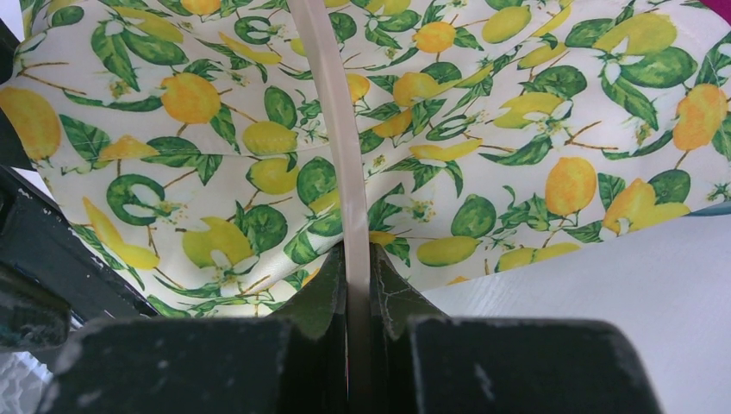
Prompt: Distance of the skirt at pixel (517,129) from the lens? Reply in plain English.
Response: The estimated depth of the skirt at pixel (517,129) from the camera is 15.2 centimeters.

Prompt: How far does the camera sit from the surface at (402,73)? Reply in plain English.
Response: Judging by eye, the surface at (402,73) is 18.7 centimeters from the camera.

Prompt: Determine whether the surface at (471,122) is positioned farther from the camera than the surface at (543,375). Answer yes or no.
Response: yes

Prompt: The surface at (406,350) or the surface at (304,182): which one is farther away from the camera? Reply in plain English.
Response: Of the surface at (406,350) and the surface at (304,182), the camera is farther from the surface at (304,182).

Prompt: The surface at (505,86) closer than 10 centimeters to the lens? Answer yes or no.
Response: no

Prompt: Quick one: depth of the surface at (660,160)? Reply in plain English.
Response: The distance from the camera to the surface at (660,160) is 15.1 centimeters.

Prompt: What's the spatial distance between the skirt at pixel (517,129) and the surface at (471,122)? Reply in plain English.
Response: The surface at (471,122) lies at a distance from the skirt at pixel (517,129) of about 1.9 centimeters.

